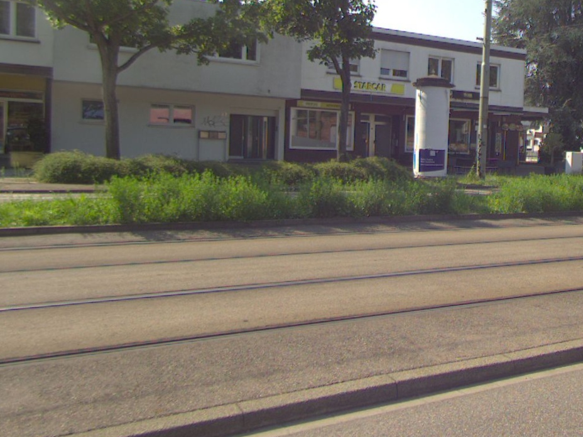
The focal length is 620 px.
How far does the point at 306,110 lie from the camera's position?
3825 cm

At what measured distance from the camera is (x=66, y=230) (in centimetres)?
953

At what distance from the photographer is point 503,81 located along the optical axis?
110 ft

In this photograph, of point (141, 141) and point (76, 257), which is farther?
point (141, 141)

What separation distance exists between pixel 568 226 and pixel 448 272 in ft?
16.8

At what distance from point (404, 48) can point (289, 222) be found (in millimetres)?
22837

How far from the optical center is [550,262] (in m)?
7.78

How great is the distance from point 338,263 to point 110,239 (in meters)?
3.36

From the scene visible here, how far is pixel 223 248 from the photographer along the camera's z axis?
27.9ft

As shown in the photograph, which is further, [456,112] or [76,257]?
[456,112]

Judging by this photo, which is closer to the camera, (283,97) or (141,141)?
(141,141)

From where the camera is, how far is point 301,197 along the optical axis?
11.5 m

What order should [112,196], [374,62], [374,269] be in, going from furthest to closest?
[374,62]
[112,196]
[374,269]

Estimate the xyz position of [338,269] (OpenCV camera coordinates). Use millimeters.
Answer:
(572, 567, 7346)

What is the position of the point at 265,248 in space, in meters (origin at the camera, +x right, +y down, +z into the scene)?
(-0.32, 0.38, 8.54)

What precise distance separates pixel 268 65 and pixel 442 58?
13484mm

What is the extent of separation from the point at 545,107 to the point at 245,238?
3986cm

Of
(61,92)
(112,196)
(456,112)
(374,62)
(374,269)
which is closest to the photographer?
(374,269)

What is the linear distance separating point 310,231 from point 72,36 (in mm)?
19067

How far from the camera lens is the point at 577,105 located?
4340 centimetres

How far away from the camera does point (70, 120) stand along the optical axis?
91.3 feet

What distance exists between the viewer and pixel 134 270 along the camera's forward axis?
706 cm

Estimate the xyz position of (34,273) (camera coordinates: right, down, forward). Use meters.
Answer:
(-2.55, 0.51, 6.99)
